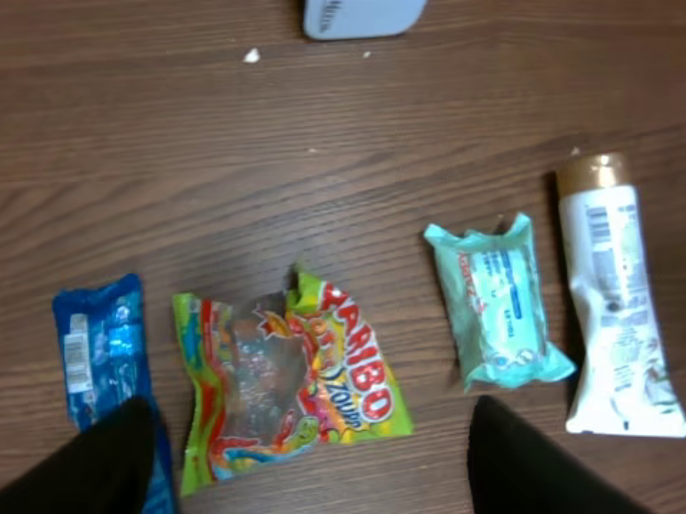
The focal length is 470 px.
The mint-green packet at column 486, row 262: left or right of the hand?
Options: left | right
right
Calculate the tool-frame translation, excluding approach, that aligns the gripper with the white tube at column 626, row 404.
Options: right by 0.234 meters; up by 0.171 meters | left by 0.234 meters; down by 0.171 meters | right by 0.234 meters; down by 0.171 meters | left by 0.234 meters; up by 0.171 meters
right by 0.234 meters; down by 0.171 meters
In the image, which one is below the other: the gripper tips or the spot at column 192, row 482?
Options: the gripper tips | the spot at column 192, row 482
the spot at column 192, row 482
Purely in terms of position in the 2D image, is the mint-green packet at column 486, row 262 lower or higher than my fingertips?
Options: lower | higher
higher
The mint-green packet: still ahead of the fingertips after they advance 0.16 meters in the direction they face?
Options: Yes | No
Yes
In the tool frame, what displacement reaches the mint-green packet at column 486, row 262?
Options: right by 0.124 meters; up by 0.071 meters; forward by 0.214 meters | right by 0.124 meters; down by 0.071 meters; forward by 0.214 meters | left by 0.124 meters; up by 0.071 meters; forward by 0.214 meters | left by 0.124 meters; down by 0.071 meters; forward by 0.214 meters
right by 0.124 meters; down by 0.071 meters; forward by 0.214 meters
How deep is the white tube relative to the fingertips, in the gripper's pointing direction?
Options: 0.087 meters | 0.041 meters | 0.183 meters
0.183 meters
